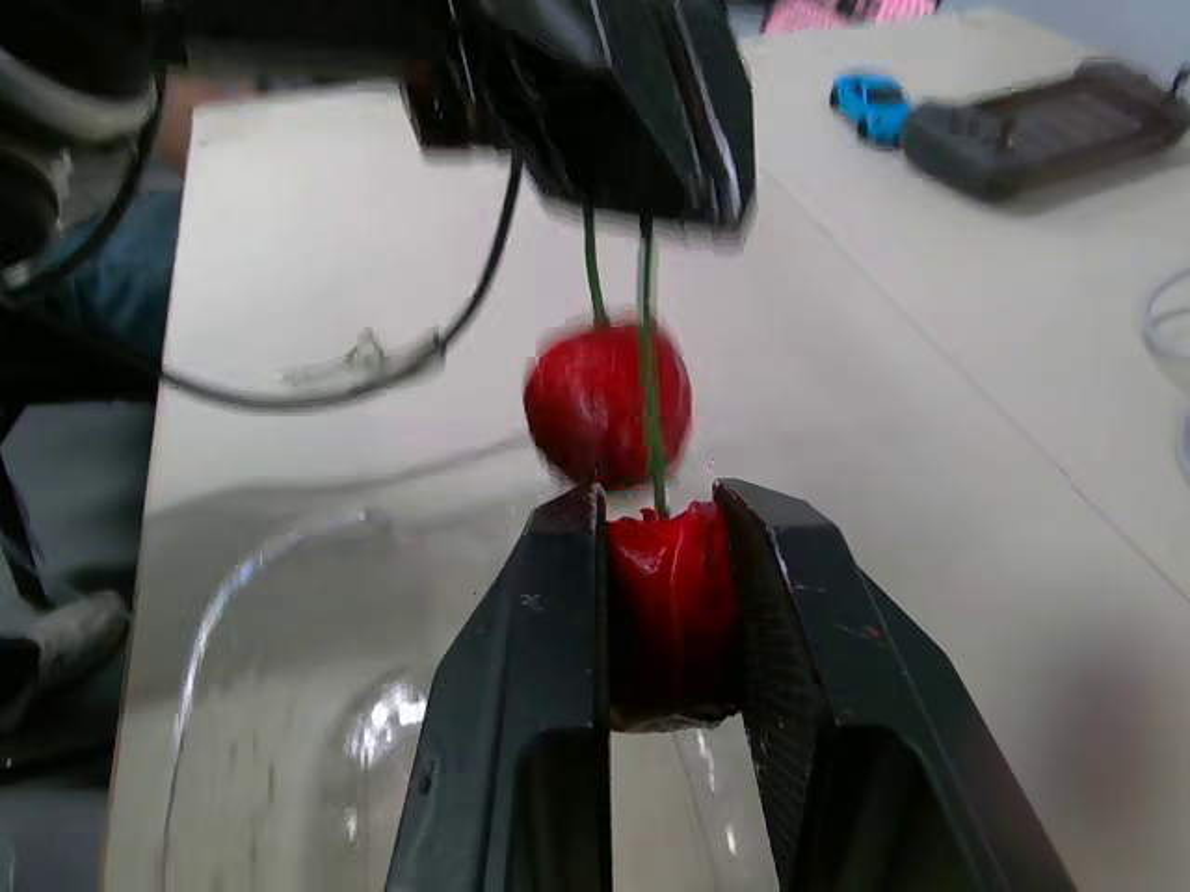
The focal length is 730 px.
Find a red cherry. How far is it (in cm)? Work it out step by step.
Location: (675, 608)
Endpoints: (673, 517), (675, 716)
Span in pixels = sqrt((675 - 673)**2 + (716 - 517)**2) = 199 px
Physical span ~ 2.2 cm
Distance from the camera = focal length * physical span / span in pixels = 730 * 2.2 / 199 = 8.1 cm
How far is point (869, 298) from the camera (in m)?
0.42
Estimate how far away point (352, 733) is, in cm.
25.0
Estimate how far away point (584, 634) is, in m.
0.06
